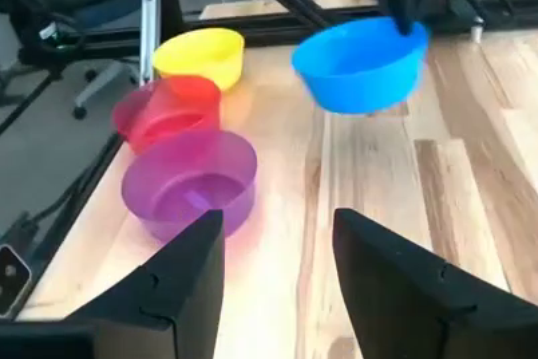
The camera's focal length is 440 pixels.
Relative to the end effector, the blue bowl seen at (364,87) falls on the right.
Along the camera's viewing axis, the blue bowl seen at (364,87) is 35 centimeters out.
